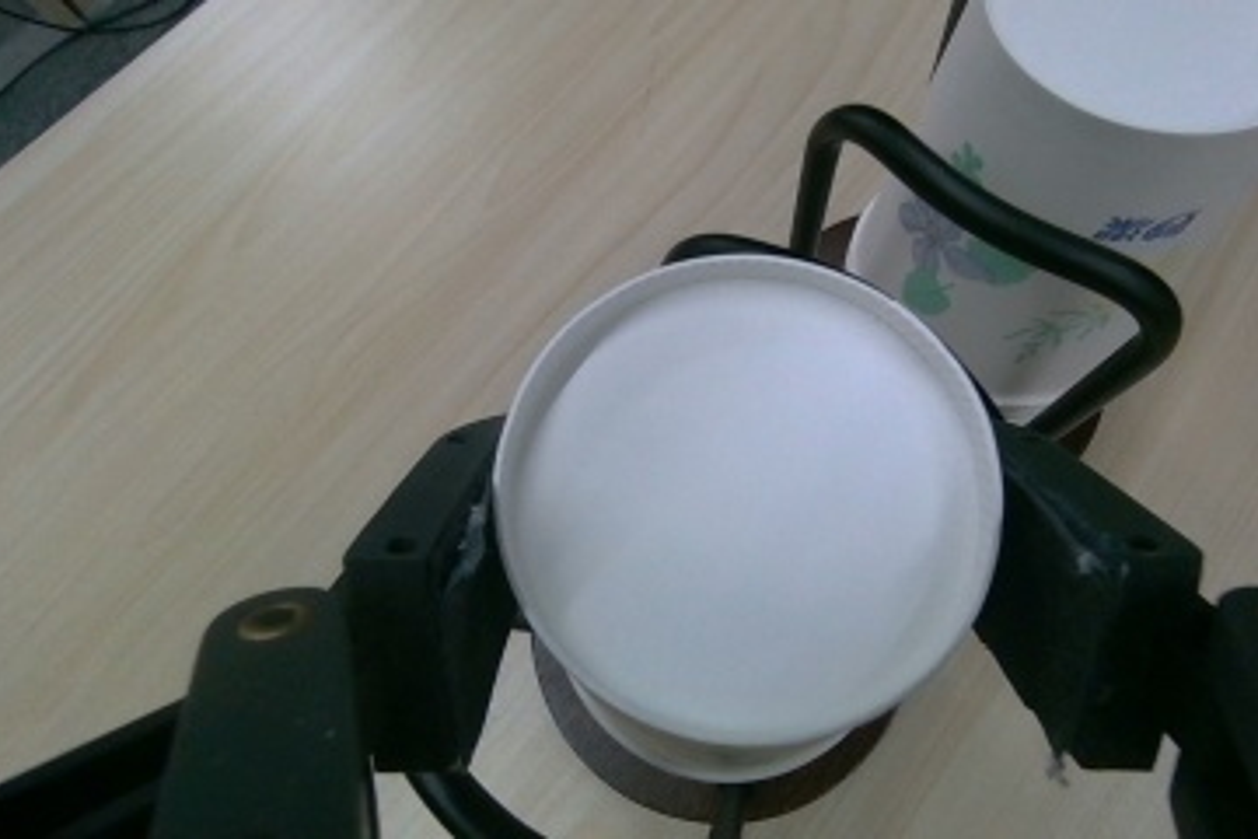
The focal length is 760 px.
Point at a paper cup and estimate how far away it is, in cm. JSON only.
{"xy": [749, 501], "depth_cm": 8.3}
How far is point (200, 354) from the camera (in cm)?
26.9
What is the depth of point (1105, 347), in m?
0.157
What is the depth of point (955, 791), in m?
0.204
